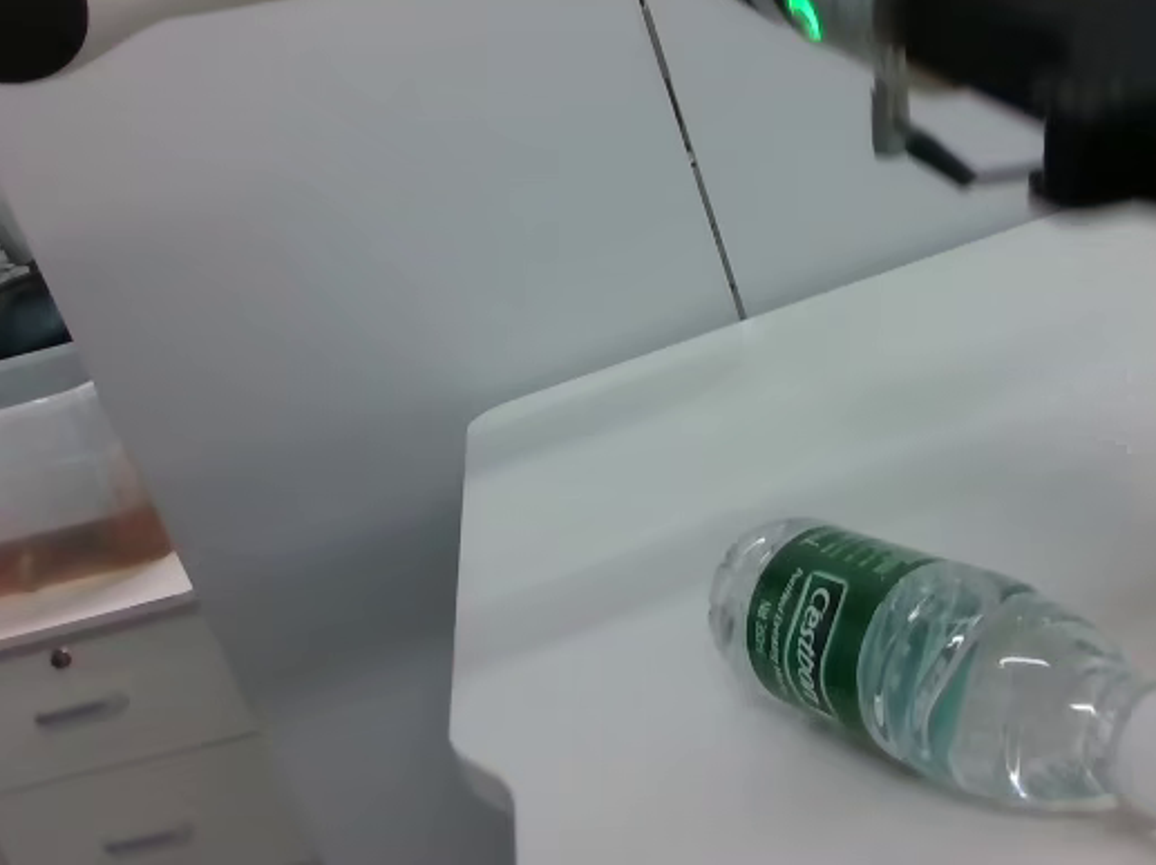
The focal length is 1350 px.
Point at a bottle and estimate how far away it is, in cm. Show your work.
Position in the image: (933, 658)
Endpoints: (932, 778), (1027, 588)
Size in pixels = sqrt((1027 - 932)**2 + (778 - 588)**2) = 212 px
Actual size ~ 6.0 cm
Distance from the camera = focal length * actual size / size in pixels = 1350 * 6.0 / 212 = 38.2 cm
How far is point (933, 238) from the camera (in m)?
0.927
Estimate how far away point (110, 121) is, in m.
0.819
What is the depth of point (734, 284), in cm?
91.8
